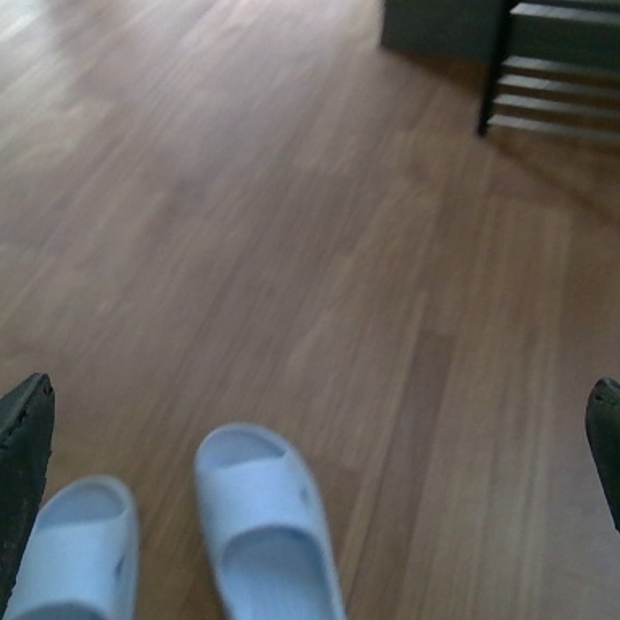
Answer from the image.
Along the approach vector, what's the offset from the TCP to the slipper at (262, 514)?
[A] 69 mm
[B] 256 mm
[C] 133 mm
B
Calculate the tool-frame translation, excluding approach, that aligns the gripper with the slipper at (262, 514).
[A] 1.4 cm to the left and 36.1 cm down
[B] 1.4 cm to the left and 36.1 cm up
A
